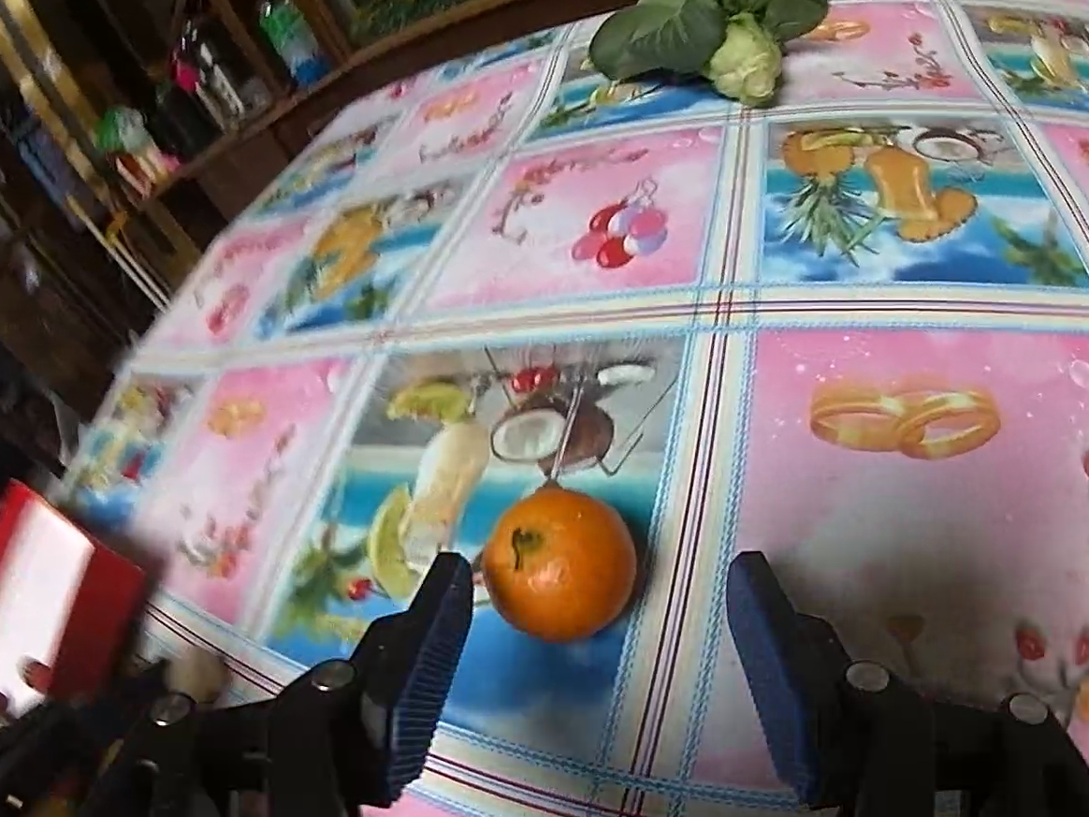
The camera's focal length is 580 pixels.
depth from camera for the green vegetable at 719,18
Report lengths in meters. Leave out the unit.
0.24
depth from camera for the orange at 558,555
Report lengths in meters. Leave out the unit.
0.12
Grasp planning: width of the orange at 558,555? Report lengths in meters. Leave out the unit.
0.03
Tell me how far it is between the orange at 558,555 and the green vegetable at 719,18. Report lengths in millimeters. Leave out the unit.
276
